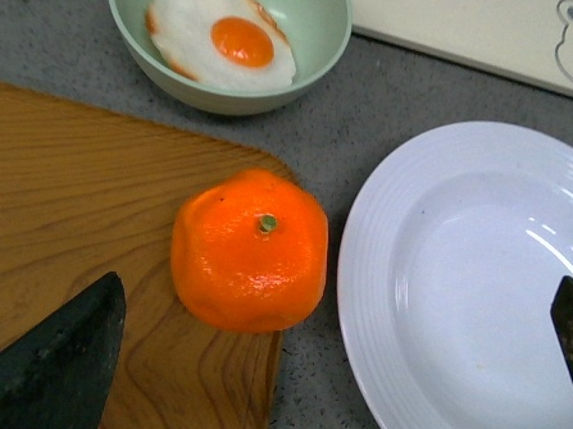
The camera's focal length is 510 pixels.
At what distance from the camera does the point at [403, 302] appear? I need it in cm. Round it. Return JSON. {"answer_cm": 28}
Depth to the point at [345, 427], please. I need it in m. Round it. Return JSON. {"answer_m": 0.26}
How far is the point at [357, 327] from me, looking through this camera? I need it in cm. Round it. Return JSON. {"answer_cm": 25}
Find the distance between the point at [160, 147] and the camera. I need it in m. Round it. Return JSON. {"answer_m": 0.28}
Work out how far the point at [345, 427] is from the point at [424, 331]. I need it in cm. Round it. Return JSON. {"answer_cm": 7}
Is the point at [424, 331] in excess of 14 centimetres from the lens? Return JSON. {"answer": true}
